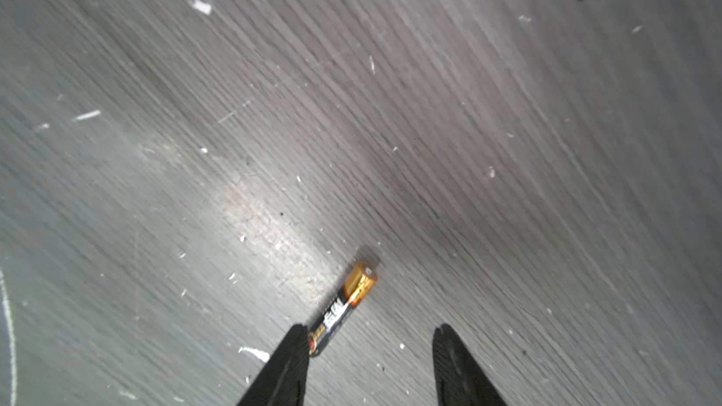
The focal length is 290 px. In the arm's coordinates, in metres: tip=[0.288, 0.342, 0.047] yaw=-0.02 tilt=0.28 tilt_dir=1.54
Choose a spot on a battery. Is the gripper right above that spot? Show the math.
Battery: pixel (361, 280)
Spot straight below the gripper: (368, 290)
Offset right in the image ~ -0.002 m
Offset up in the image ~ 0.004 m
Image right, in the arm's axes = (cos(yaw), sin(yaw)) = (cos(-0.02), sin(-0.02)) = (1.000, -0.020)
Image up, in the arm's axes = (-sin(yaw), cos(yaw)) = (0.020, 1.000)
Move = offset right * image right + offset up * image up = -0.002 * (1.000, -0.020) + 0.004 * (0.020, 1.000) = (-0.002, 0.004) m
Goal = tip + move = (0.288, 0.342) + (-0.002, 0.004) = (0.286, 0.346) m
Distance to move = sqrt((-0.002)**2 + 0.004**2) = 0.004 m
Lined up (within 0.02 m)? 0.004 < 0.02, so yes
